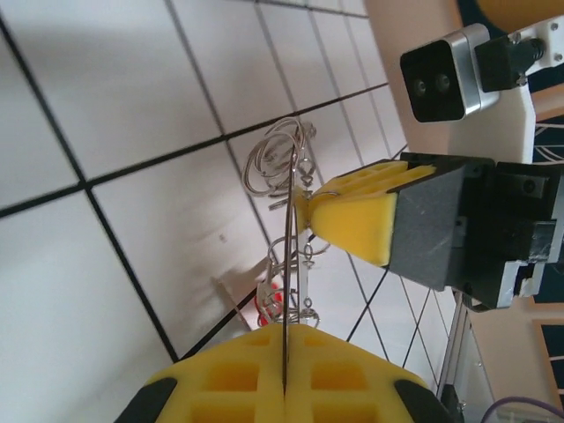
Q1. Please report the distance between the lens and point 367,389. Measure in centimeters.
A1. 6.2 cm

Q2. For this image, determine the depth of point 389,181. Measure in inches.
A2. 6.6 in

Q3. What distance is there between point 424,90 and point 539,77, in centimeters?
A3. 43.8 cm

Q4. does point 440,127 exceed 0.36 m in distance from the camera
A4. yep

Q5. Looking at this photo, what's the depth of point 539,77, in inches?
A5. 19.3 in

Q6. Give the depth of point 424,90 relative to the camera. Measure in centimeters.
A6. 18.8 cm

